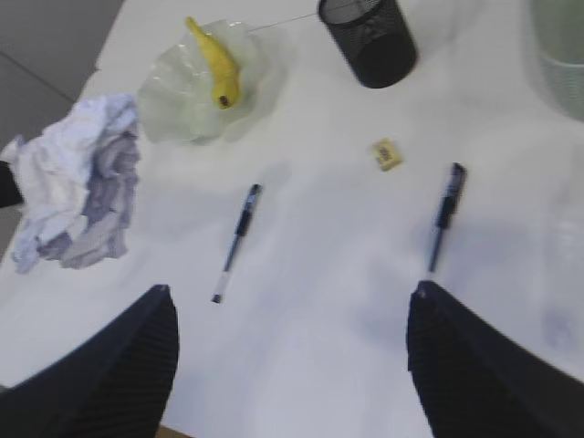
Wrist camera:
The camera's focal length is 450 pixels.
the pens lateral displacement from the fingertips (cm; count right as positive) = -5.5
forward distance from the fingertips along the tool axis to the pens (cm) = 37.7
